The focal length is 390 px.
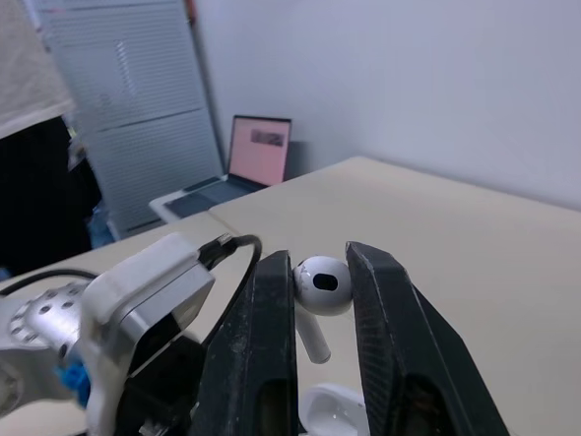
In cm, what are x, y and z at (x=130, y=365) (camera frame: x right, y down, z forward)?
(-6.1, 5.6, 14.5)

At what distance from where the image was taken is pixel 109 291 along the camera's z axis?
0.129 metres

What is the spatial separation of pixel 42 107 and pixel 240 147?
0.560 metres

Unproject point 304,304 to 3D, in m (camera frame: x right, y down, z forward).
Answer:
(0.004, 0.021, 0.095)

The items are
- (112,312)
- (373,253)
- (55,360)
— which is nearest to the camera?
(373,253)

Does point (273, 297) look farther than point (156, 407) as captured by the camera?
No

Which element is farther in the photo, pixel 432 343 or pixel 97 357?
pixel 97 357

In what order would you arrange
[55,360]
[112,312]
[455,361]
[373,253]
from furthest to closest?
[55,360] > [112,312] > [373,253] > [455,361]

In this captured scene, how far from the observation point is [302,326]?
4.12 inches

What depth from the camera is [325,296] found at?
0.094 m

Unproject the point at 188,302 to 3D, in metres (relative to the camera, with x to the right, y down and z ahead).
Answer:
(-0.040, 0.033, 0.149)

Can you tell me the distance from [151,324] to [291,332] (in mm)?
83

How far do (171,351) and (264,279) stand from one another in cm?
11.2

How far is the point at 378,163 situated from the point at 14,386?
710mm

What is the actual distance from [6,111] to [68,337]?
2.596 ft

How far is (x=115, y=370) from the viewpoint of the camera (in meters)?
0.145

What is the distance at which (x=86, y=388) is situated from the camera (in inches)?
6.64

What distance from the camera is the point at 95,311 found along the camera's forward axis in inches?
5.07

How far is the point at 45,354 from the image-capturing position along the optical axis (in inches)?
7.89

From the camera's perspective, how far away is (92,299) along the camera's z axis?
0.129 metres

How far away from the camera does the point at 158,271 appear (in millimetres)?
140

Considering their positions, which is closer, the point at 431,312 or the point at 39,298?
the point at 431,312

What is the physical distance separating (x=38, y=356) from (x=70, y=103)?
0.763 meters
